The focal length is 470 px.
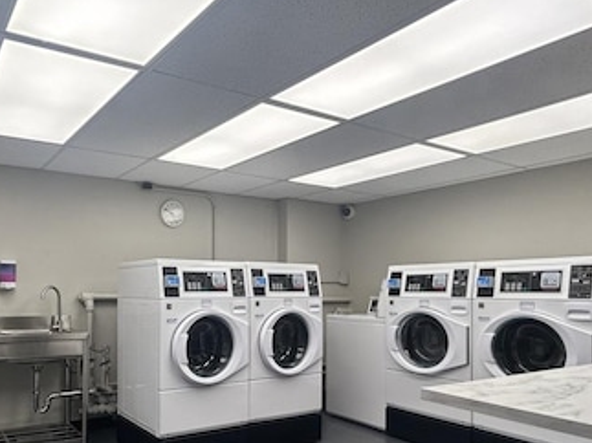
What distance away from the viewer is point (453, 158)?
421 centimetres

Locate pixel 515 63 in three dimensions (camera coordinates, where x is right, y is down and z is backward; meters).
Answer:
(0.93, -0.68, -2.55)

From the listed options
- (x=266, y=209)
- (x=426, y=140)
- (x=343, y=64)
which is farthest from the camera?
(x=266, y=209)

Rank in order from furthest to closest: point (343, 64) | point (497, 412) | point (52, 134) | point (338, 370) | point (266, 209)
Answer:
point (266, 209) > point (338, 370) > point (52, 134) > point (343, 64) > point (497, 412)

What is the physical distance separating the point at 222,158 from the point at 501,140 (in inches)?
77.0

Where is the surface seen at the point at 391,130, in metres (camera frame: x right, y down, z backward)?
(0.56, -0.56, -3.41)

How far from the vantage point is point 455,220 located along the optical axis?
5.19 metres

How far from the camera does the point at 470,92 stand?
112 inches

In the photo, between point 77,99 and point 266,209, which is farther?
point 266,209

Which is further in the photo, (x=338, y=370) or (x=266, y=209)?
(x=266, y=209)

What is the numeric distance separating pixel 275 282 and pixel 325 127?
1179 millimetres

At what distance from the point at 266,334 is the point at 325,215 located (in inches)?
107

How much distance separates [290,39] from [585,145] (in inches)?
109

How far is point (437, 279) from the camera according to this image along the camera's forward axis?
4098 mm

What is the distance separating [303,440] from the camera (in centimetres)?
362

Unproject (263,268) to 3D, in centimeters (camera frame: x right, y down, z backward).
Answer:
(-27, 37, -363)

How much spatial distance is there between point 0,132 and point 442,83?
260cm

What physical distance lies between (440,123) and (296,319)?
166 centimetres

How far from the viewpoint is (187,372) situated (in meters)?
2.96

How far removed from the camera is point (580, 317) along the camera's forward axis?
3388mm

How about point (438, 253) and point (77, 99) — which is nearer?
point (77, 99)

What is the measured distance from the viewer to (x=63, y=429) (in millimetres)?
3360

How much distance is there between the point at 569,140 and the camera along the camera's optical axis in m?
3.86
